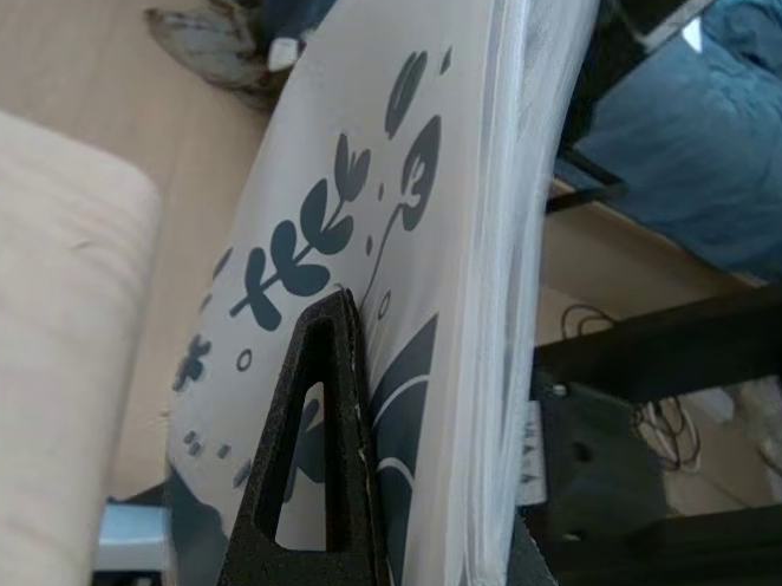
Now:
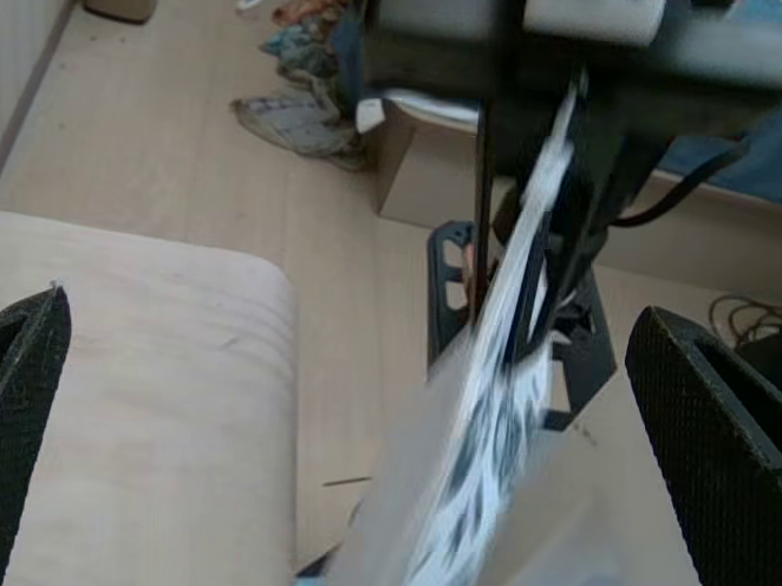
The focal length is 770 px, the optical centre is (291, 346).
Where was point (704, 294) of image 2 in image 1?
[562, 299]
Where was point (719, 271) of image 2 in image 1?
[582, 281]
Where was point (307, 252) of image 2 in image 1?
[196, 182]
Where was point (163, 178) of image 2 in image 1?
[58, 73]
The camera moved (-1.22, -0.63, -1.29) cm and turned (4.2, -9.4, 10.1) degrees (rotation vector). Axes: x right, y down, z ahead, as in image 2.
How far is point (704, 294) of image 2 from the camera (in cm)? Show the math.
Match in image 1: (562, 299)
Lens distortion: small
Without the rotation = (562, 299) rotated by (-4.2, 9.4, -10.1) degrees = (703, 292)
Shift in y = 292 - 294 = -2 px, too small to triangulate
Depth by eye: about 169.9 cm
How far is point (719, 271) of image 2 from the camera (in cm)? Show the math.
Match in image 1: (582, 281)
Lens distortion: small
Without the rotation = (582, 281) rotated by (-4.2, 9.4, -10.1) degrees = (722, 269)
Shift in x = 722 - 719 = 3 px, too small to triangulate
Depth by eye: about 168.0 cm
